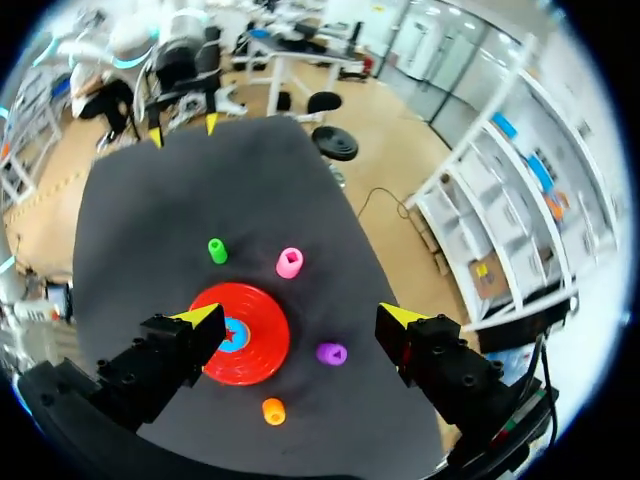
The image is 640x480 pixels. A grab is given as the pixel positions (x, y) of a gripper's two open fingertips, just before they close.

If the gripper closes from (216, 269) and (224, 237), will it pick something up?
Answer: Yes

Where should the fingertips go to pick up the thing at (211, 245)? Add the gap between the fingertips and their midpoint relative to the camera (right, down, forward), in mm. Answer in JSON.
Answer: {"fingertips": [[206, 258], [230, 248]], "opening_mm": 47, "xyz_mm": [-150, 34, 334]}

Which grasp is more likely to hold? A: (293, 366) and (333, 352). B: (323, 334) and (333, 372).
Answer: B

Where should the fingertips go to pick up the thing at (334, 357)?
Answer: [[326, 368], [333, 337]]

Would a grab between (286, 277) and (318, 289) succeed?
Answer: No

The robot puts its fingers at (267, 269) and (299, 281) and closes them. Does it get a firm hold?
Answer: No

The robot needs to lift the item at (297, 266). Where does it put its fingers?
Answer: [[273, 258], [304, 272]]

